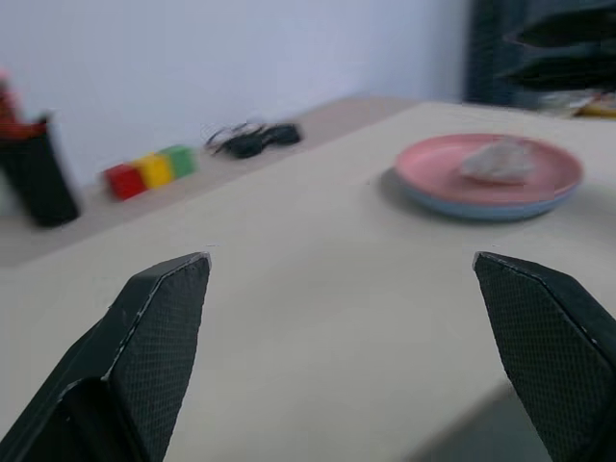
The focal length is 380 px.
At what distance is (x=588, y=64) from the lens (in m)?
0.29

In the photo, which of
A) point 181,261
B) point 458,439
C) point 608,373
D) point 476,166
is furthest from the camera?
point 476,166

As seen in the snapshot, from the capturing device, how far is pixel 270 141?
673 mm

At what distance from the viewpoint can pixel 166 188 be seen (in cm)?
56.7

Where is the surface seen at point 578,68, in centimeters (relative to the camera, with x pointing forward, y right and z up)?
(29.4, 21.3, 12.9)

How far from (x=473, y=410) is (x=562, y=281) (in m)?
0.17

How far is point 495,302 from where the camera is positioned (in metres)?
0.09

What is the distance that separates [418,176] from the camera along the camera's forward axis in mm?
447

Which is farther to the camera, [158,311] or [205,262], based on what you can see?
[205,262]

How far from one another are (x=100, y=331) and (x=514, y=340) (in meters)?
0.08

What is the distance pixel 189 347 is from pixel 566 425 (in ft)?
0.24

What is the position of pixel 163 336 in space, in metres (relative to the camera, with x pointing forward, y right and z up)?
(0.072, -0.027, -0.020)

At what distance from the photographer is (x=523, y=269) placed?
0.08 metres

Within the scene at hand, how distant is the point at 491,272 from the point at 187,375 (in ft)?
0.25

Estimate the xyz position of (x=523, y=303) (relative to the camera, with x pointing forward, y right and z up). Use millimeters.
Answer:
(80, 46, -15)

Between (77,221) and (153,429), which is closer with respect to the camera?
(153,429)

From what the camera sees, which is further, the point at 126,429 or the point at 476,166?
the point at 476,166

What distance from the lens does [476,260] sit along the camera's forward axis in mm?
103

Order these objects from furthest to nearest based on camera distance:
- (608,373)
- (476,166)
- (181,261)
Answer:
(476,166), (181,261), (608,373)

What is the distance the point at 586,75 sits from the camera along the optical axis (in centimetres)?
29.1

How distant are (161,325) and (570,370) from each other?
0.241ft

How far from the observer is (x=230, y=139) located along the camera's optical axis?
65.9cm

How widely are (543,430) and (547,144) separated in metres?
0.46
